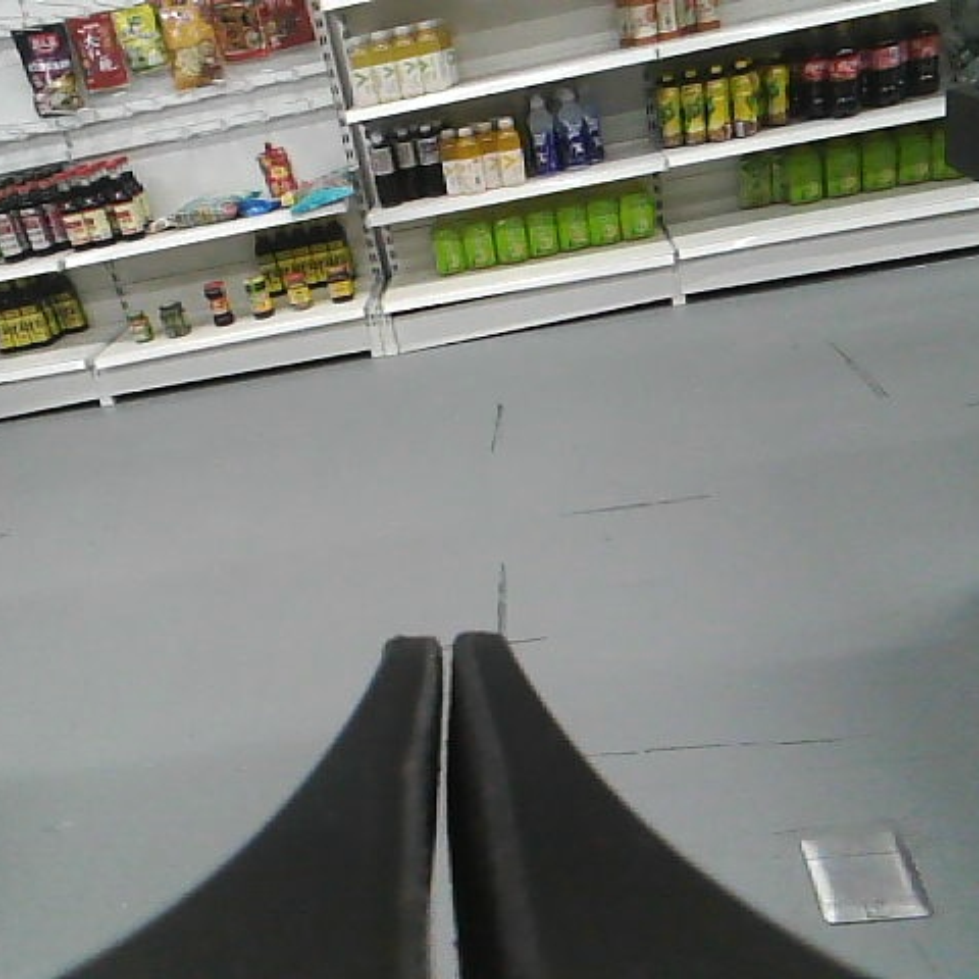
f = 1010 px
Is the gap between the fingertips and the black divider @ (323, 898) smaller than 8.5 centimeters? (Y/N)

Y

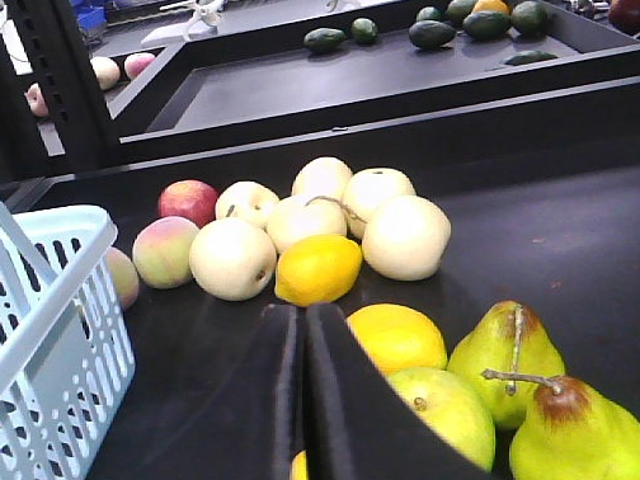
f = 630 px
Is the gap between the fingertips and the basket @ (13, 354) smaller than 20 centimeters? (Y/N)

N

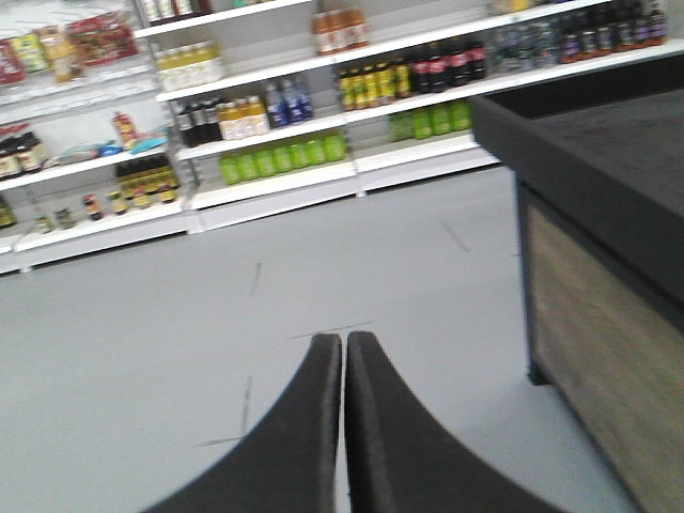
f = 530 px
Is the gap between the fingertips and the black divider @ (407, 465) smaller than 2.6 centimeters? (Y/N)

N

